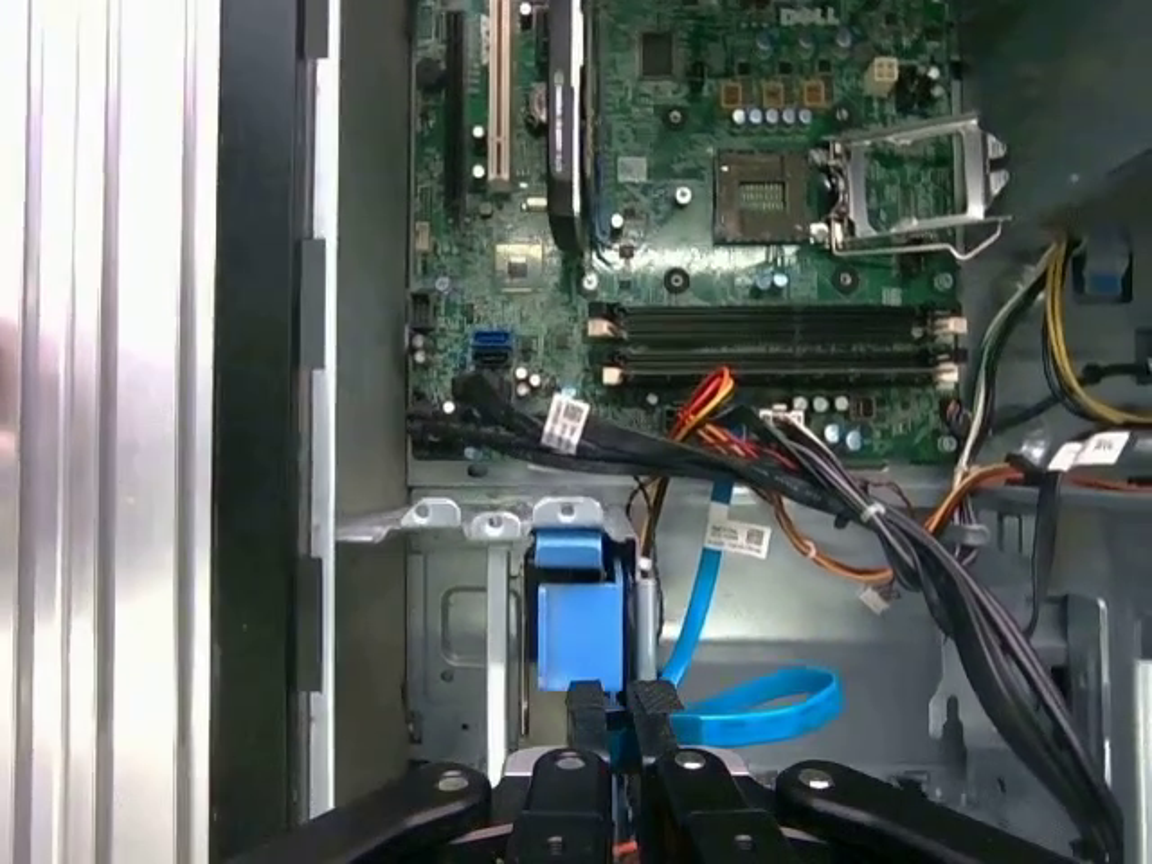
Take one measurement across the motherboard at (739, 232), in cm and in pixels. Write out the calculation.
Actual size ~ 22.1 cm
Edge pixels: (413, 232), (922, 232)
Size in the image = 922 - 413 = 509 px
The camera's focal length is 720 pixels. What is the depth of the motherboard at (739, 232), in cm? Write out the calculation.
Distance = focal length * actual size / size in the image = 720 * 22.1 / 509 = 31.3 cm
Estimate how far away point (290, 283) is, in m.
0.166
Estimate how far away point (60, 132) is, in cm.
35.0
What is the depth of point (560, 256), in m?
0.323
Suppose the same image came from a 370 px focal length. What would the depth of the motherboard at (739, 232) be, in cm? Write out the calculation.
Distance = focal length * actual size / size in the image = 370 * 22.1 / 509 = 16.1 cm
